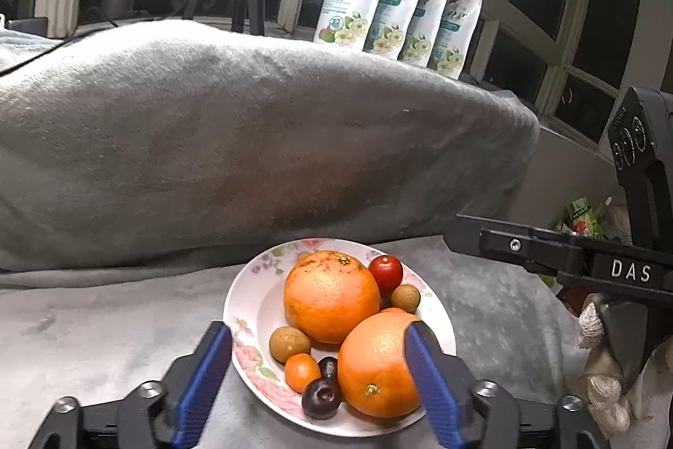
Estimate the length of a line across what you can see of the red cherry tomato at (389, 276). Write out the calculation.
Real span ≈ 3.1 cm
Opposite edges: (379, 255), (395, 289)
Span in pixels = sqrt((395 - 379)^2 + (289 - 255)^2) = 38 px
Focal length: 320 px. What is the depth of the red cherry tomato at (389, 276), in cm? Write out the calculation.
Distance = focal length * real span / span in pixels = 320 * 3.1 / 38 = 26.1 cm
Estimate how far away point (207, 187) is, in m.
0.219
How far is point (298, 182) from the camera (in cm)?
25.3
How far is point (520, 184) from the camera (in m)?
0.413
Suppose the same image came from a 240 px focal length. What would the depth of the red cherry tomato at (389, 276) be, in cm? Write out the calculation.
Distance = focal length * real span / span in pixels = 240 * 3.1 / 38 = 19.6 cm
